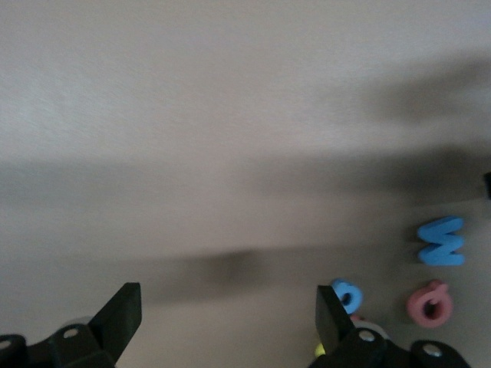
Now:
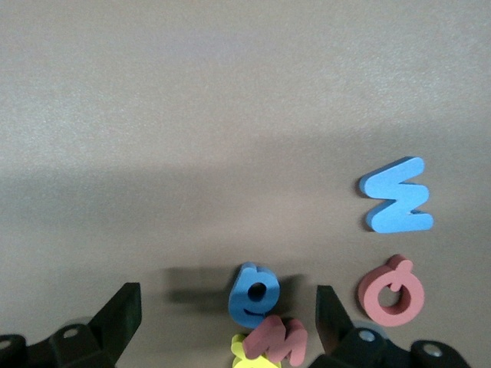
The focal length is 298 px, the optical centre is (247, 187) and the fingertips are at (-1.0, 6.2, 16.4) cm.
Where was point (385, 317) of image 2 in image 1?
[424, 321]
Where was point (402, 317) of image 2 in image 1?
[436, 323]
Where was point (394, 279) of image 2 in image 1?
[434, 296]
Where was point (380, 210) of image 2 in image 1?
[429, 250]
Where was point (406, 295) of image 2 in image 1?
[441, 308]
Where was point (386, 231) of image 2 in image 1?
[431, 264]
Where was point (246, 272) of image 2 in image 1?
[340, 285]
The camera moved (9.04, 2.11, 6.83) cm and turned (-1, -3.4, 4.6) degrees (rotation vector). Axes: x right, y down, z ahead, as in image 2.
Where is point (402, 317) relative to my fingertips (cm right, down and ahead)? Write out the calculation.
Same point in image 1: (436, 323)
Lens distortion: small
Corrected for the turn = (436, 323) rotated by (1, 3.4, -4.6) degrees = (471, 306)
Shift in x = 471 - 402 = 69 px
Pixels from centre = 471 - 247 = 224 px
Depth = (focal length × move right - pixels from centre × move ahead) / shift = (298 × 9.04 - 224 × 6.83) / 69 = (2693.92 - 1529.92) / 69 = 1164 / 69 = 16.9 cm
Right of the camera = (x - centre x) × depth / focal length = (402 - 247) × 16.9 / 298 = 8.8 cm
Down from the camera = (y - centre y) × depth / focal length = (317 - 187) × 16.9 / 298 = 7.4 cm
From the fingertips = (right, down, depth) - fingertips = (8.8, 7.4, 16.9) - (-1.0, 6.2, 16.4) = (9.8, 1.2, 0.5) cm
Between the fingers? no
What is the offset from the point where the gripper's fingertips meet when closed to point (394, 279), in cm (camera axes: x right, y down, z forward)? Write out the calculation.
Same point in image 1: (434, 296)
Lens distortion: small
Corrected for the turn = (434, 296) rotated by (1, 3.4, -4.6) degrees = (467, 278)
Shift in x = 467 - 394 = 73 px
Pixels from centre = 467 - 247 = 220 px
Depth = (focal length × move right - pixels from centre × move ahead) / shift = (298 × 9.04 - 220 × 6.83) / 73 = (2693.92 - 1502.6) / 73 = 1191.32 / 73 = 16.3 cm
Right of the camera = (x - centre x) × depth / focal length = (394 - 247) × 16.3 / 298 = 8.0 cm
Down from the camera = (y - centre y) × depth / focal length = (279 - 187) × 16.3 / 298 = 5.0 cm
From the fingertips = (right, down, depth) - fingertips = (8.0, 5.0, 16.3) - (-1.0, 6.2, 16.4) = (9.0, -1.2, -0.1) cm
Between the fingers? no
